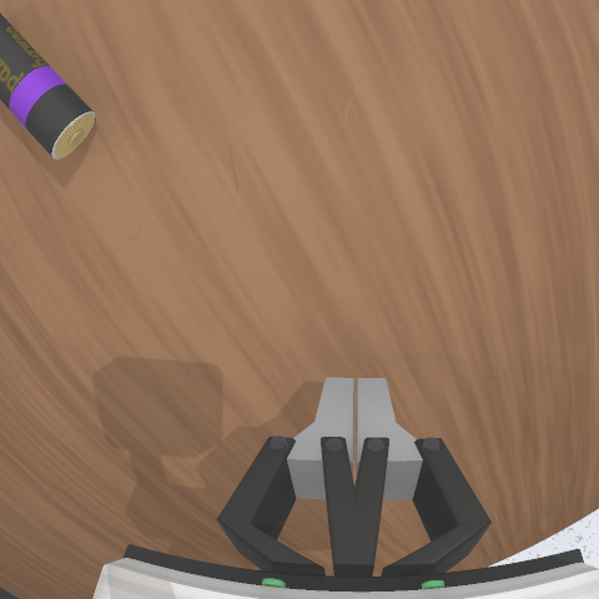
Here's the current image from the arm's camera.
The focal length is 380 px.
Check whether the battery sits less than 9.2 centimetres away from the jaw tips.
no

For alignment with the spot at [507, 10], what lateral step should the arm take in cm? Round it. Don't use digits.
right by five centimetres

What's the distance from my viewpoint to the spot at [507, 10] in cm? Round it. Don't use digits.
nine centimetres

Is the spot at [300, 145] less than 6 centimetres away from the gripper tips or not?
no

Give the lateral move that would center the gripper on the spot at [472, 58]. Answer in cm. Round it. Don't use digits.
right by four centimetres

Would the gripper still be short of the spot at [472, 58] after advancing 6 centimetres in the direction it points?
no

